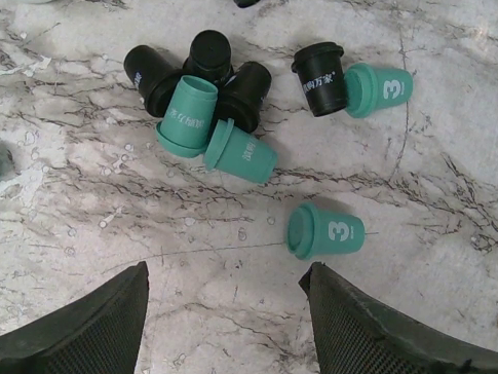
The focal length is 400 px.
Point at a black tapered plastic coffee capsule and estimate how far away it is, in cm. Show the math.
Location: (317, 63)
Edge pixels: (316, 44), (322, 115)
Size in pixels = sqrt((322 - 316)^2 + (115 - 44)^2) = 71 px
True size ≈ 4.6 cm
Distance = focal length * true size / size in pixels = 400 * 4.6 / 71 = 25.9 cm
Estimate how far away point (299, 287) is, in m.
0.269
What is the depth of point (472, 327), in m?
0.276
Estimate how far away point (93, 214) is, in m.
0.267
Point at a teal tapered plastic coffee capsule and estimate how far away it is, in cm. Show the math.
Location: (317, 230)
Edge pixels: (287, 225), (361, 247)
Size in pixels = sqrt((361 - 287)^2 + (247 - 225)^2) = 77 px
True size ≈ 4.9 cm
Distance = focal length * true size / size in pixels = 400 * 4.9 / 77 = 25.5 cm
